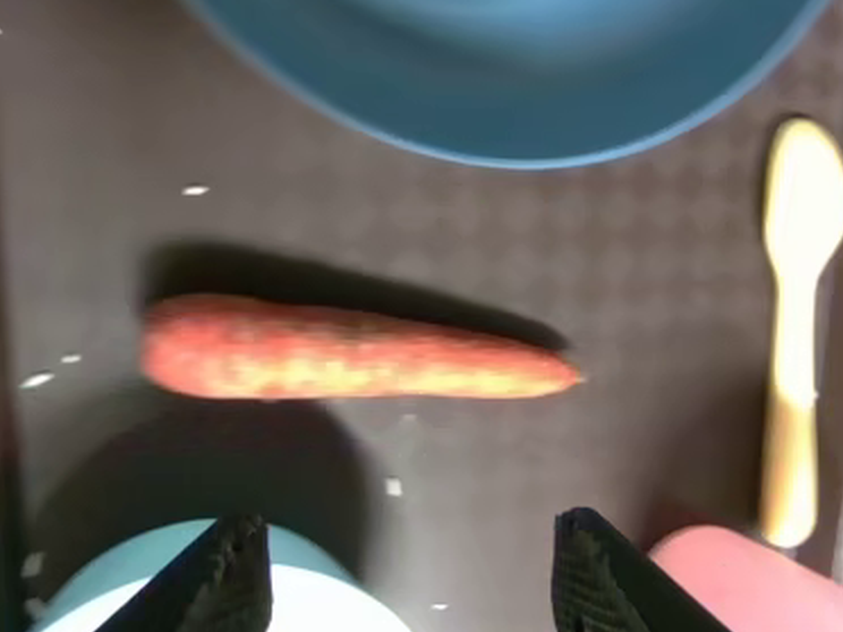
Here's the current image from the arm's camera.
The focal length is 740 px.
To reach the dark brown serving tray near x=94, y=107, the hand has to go left.
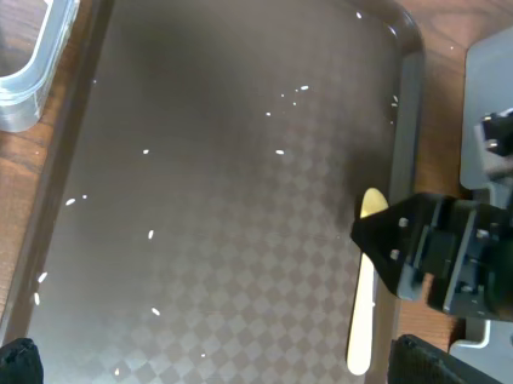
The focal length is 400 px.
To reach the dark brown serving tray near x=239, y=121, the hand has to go right.
